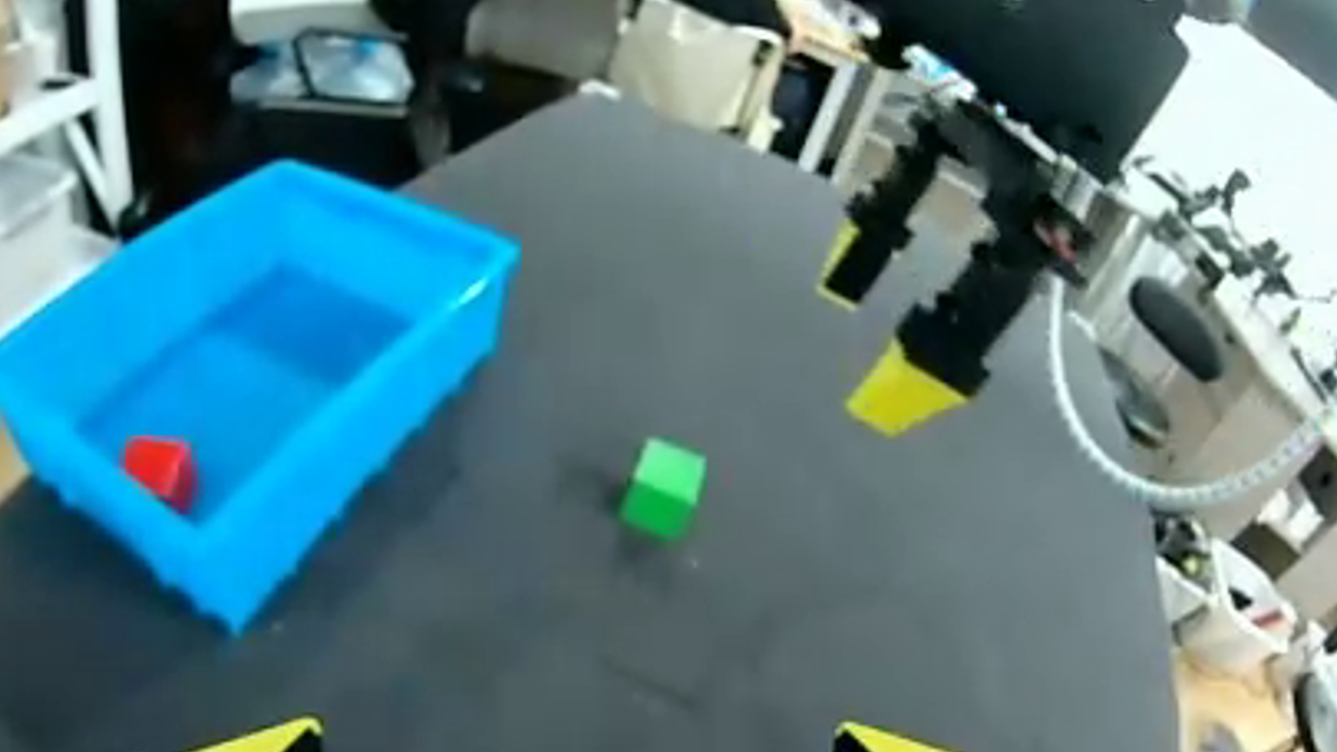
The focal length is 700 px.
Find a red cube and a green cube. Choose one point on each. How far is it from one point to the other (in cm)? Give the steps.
Red cube: at (160, 466), depth: about 25.4 cm
Green cube: at (665, 486), depth: about 31.6 cm
Difference in the image plane: about 21.4 cm
Depth difference = 31.6 - 25.4 = 6.2 cm
Total distance = sqrt(difference in the image plane^2 + depth difference^2) = sqrt(21.4^2 + 6.2^2) = 22.3 cm
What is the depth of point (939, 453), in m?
0.433
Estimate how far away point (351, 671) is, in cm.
25.4
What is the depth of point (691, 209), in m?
0.584
